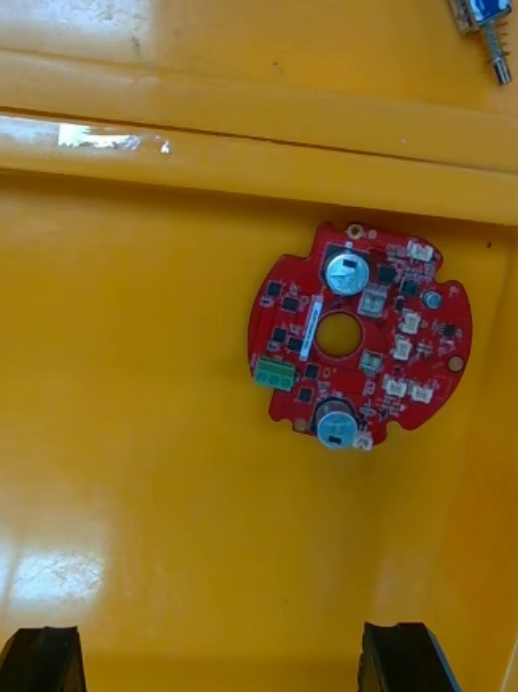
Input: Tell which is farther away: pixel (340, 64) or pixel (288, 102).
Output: pixel (340, 64)
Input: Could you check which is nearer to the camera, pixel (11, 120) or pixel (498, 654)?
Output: pixel (11, 120)
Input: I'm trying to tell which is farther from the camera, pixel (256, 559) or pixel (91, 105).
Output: pixel (256, 559)
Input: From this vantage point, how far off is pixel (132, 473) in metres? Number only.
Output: 0.274
